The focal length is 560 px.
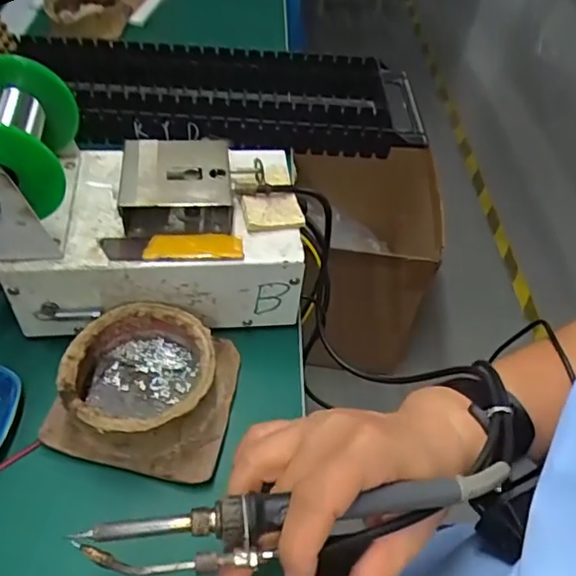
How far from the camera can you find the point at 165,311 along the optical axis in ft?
1.118

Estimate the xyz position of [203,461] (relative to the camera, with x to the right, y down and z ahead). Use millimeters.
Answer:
(-48, 98, 316)

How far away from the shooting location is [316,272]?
1.523 ft

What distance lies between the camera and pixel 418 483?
271 millimetres

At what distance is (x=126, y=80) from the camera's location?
1.867ft

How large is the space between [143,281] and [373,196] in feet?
3.930

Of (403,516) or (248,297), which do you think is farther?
(248,297)

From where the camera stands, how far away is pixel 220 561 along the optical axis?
0.251m

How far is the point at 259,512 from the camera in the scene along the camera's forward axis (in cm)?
25.7

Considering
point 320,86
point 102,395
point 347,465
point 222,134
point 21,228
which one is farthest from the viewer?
point 320,86

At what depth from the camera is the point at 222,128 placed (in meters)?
0.498

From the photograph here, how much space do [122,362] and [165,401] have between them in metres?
0.040

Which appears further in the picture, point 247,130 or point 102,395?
point 247,130

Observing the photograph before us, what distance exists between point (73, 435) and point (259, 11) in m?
0.713

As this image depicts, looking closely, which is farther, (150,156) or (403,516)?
(150,156)

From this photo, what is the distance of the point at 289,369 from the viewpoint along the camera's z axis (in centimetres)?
40.6

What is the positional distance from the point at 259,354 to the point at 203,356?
0.079m

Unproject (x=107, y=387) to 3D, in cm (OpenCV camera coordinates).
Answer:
(-11.0, 6.1, 34.1)

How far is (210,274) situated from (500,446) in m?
0.193

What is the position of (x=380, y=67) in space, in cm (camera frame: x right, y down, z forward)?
(9.6, -22.9, 58.2)

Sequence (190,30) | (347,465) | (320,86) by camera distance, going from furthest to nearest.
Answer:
1. (190,30)
2. (320,86)
3. (347,465)

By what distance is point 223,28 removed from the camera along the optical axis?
92.6 cm

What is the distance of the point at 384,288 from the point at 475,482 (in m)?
0.776
